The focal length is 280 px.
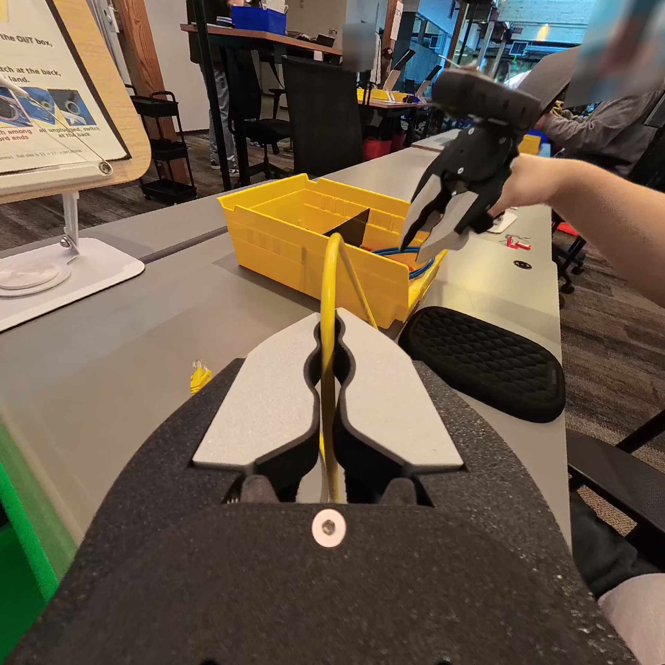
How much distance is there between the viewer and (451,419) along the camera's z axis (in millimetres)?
75

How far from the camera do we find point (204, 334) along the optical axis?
332 mm

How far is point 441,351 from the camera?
0.325 meters

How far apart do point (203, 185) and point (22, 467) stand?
10.778ft

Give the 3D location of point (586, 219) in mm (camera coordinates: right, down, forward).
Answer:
(306, -136, 336)

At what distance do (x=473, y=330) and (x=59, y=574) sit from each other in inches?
16.65

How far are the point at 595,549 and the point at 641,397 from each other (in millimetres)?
1486

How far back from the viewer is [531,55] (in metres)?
4.786

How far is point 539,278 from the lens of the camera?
0.524 m

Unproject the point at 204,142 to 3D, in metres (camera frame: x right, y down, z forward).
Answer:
(-1.993, -2.964, 4.345)

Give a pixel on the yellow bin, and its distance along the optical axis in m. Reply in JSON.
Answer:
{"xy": [287, 233], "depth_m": 0.352}

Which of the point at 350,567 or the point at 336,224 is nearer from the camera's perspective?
the point at 350,567

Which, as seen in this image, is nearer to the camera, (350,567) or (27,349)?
(350,567)

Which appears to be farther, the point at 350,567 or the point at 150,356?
the point at 150,356

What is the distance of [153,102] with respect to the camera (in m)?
1.946

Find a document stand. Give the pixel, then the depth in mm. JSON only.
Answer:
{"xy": [68, 201], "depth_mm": 346}

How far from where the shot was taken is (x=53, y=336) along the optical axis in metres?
0.306

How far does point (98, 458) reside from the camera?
220 millimetres

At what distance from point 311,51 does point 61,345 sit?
3.044 metres
